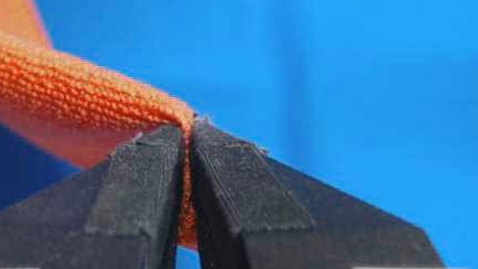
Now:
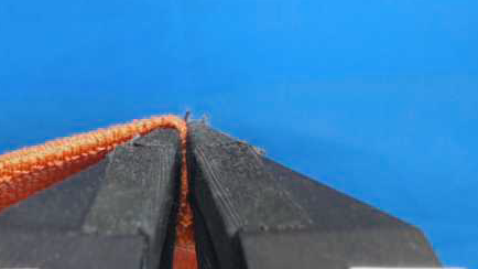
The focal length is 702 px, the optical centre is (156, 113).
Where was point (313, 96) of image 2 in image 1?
out of view
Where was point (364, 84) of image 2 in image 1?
out of view
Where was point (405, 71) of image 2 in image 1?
out of view
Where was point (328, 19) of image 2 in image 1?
out of view
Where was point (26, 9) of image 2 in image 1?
out of view
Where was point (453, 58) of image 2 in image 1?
out of view
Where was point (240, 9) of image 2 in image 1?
out of view
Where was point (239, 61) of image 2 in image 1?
out of view
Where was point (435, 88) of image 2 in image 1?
out of view
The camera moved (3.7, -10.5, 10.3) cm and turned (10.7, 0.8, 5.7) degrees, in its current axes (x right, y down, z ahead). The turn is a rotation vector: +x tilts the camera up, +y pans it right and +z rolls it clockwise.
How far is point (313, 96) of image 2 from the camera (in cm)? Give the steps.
In image 1: out of view, so can't triangulate
Depth ≈ 33.5 cm
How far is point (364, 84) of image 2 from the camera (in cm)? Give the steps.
In image 1: out of view, so can't triangulate
Depth ≈ 33.9 cm
